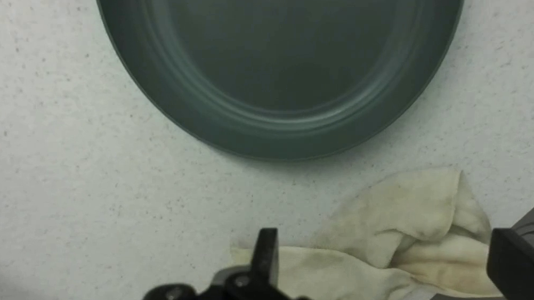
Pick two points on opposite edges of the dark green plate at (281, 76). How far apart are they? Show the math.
Real span ≈ 21.8 cm
Edges: (134, 79), (430, 79)
Apparent span = 430 − 134 = 296 px
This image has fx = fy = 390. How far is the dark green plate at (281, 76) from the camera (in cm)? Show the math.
Depth = focal length × real span ÷ apparent span = 390 × 21.8 ÷ 296 = 28.7 cm
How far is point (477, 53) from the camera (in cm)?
31.1
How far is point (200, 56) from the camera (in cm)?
30.9
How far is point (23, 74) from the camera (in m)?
0.323
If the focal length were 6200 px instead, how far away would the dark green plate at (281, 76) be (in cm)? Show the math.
Depth = focal length × real span ÷ apparent span = 6200 × 21.8 ÷ 296 = 456.6 cm
